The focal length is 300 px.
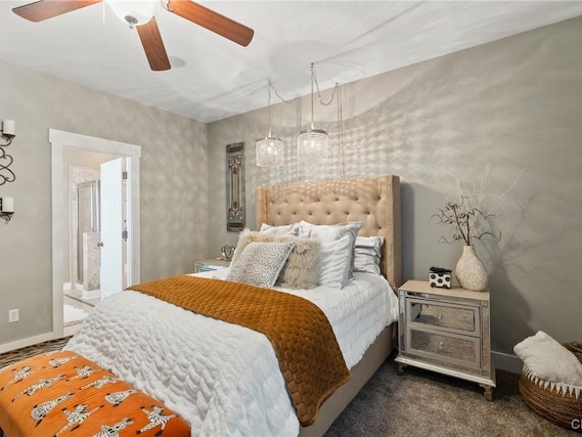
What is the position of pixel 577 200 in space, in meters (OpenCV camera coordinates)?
(2.06, -0.13, 2.22)

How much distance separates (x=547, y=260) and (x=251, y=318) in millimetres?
2287

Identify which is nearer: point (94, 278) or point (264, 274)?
point (264, 274)

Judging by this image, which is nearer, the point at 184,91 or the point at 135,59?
the point at 135,59

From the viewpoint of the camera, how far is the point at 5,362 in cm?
257

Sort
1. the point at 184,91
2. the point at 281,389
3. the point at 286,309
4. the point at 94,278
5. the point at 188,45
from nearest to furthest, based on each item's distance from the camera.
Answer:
1. the point at 281,389
2. the point at 286,309
3. the point at 188,45
4. the point at 184,91
5. the point at 94,278

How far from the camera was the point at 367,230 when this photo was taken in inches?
115

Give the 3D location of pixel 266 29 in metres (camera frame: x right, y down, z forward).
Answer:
(-0.19, -1.45, 2.31)

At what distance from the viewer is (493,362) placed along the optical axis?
2426 mm

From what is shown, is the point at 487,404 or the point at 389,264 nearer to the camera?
the point at 487,404

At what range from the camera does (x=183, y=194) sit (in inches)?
168

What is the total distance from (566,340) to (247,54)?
3.38 metres

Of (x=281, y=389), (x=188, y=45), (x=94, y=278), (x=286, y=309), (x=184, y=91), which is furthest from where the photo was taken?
(x=94, y=278)

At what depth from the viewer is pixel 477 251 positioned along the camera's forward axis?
8.45 ft

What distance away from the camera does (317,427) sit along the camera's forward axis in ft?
5.10

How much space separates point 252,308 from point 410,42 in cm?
244

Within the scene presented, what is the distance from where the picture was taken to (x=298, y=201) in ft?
11.1

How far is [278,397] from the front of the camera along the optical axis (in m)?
1.27

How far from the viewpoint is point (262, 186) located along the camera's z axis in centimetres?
371

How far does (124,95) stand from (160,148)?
28.7 inches

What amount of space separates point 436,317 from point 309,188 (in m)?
1.72

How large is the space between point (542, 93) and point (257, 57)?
90.6 inches

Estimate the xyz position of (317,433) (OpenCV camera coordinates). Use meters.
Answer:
(0.14, 1.10, 1.56)
